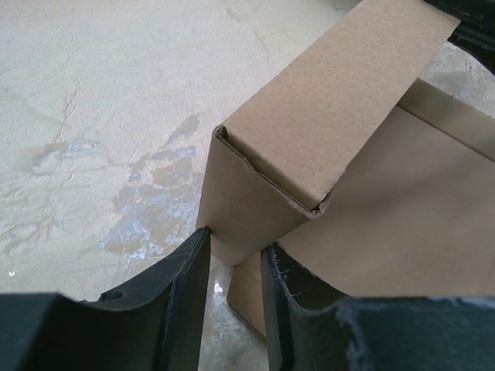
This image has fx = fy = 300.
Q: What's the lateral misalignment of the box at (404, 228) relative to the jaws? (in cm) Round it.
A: 11 right
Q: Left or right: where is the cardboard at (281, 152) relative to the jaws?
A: right
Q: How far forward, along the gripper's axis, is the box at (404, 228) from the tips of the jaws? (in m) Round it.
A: 0.04
